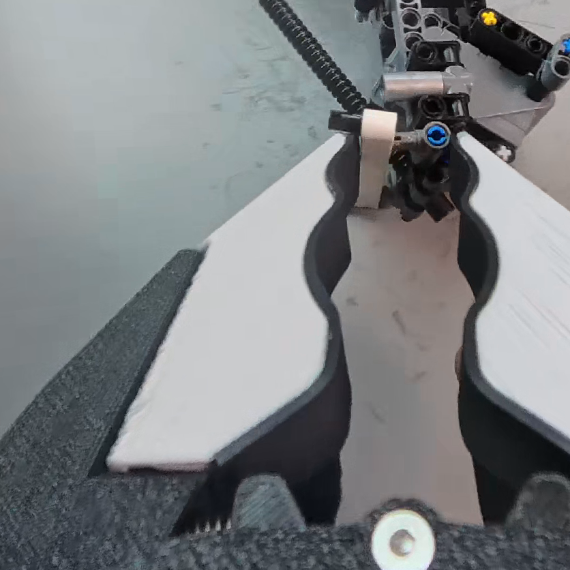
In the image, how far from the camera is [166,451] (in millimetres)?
72

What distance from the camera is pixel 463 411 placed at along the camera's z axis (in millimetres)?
82

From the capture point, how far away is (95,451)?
74 mm

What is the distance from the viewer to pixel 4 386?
213 millimetres

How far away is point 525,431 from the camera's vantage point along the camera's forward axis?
0.07 meters

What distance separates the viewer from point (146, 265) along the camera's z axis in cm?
21.1
